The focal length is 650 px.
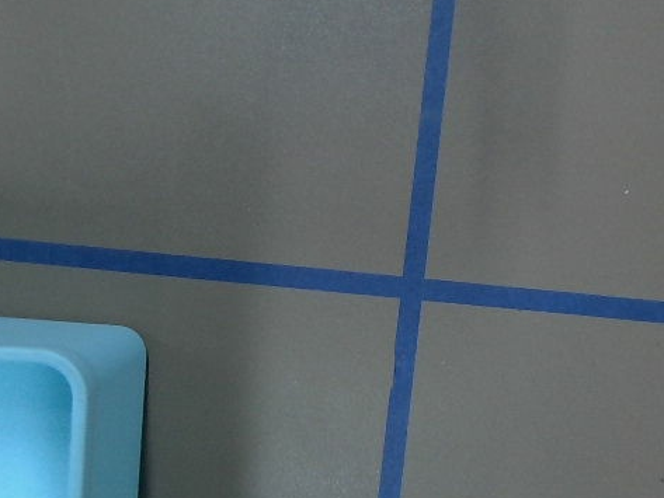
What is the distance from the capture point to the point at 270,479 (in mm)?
301

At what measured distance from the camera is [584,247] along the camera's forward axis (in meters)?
0.301

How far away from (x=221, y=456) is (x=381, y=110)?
177 millimetres

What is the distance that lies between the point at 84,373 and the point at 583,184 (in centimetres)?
22.8

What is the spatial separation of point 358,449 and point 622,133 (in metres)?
0.191

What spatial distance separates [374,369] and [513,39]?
16.4cm

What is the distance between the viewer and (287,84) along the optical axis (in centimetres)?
29.6

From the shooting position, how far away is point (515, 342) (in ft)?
0.989

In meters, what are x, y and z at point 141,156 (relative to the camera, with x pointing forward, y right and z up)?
(0.295, -0.087, 0.042)

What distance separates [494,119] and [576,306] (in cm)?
9.5

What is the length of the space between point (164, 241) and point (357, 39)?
0.127m

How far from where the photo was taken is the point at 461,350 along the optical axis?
0.301m

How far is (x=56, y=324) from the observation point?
0.281 metres

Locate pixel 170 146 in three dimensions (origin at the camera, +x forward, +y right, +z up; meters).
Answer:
(0.296, -0.074, 0.047)

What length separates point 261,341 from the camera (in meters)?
0.299

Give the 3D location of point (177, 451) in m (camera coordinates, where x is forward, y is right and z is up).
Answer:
(0.299, -0.072, -0.094)

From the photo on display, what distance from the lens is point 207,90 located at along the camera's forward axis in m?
0.295

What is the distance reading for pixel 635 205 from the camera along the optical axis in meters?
0.301
